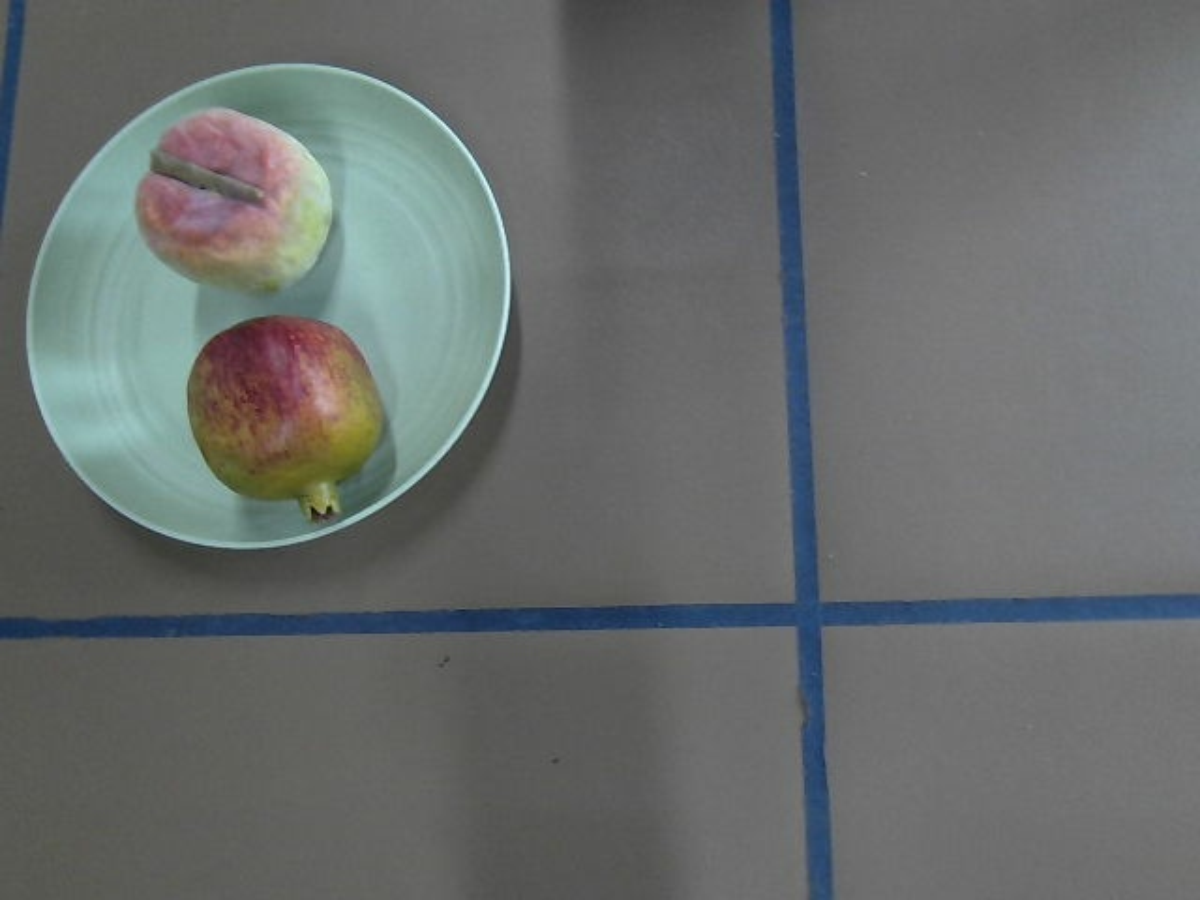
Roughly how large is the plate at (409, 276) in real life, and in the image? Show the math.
Actual size ≈ 22.6 cm
Opposite edges: (88, 486), (447, 126)
Size in pixels = √((447 − 88)² + (486 − 126)²) = 508 px
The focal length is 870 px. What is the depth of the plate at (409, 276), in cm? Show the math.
Depth = focal length × actual size / size in pixels = 870 × 22.6 / 508 = 38.7 cm
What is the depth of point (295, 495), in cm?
35.5
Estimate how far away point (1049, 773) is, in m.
0.354
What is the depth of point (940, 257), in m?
0.389
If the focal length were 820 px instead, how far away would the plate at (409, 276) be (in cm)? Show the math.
Depth = focal length × actual size / size in pixels = 820 × 22.6 / 508 = 36.5 cm
